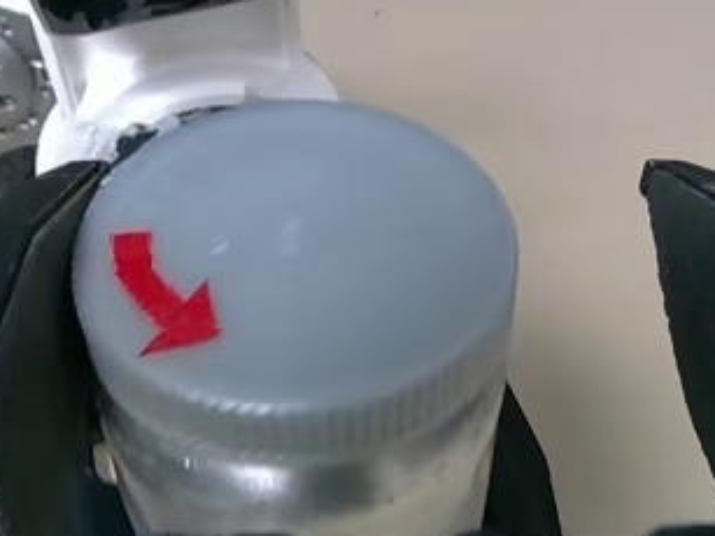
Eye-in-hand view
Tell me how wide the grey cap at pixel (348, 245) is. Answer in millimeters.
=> Roughly 50 mm.
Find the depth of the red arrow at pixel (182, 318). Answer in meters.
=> Roughly 0.099 m from the viewpoint.
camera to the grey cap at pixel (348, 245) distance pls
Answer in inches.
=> Roughly 4.2 in.
